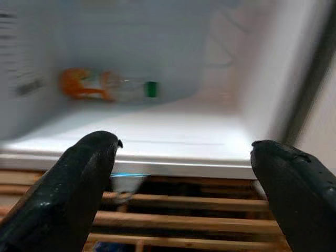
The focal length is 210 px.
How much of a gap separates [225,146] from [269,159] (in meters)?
0.20

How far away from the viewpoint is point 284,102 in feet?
0.69

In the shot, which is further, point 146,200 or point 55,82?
point 55,82

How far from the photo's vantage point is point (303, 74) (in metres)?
0.18

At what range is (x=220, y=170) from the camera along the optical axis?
0.865 feet

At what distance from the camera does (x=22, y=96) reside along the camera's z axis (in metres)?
0.31

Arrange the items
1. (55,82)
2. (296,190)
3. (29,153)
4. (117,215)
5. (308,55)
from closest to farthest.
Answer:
1. (296,190)
2. (308,55)
3. (117,215)
4. (29,153)
5. (55,82)

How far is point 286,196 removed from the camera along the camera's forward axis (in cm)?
7.4

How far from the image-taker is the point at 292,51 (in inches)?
7.60

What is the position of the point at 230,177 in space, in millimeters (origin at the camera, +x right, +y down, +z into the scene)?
(78, 68, 267)

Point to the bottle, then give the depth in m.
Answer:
(105, 87), 0.374 m

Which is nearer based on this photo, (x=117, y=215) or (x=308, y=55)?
(x=308, y=55)

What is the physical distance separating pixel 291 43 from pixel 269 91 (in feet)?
0.18

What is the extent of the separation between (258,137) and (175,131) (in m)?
0.11

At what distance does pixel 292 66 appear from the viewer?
0.19m

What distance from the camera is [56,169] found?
2.46 inches

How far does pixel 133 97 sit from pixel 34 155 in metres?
0.18

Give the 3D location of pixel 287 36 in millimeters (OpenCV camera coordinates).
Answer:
(114, -83, 201)
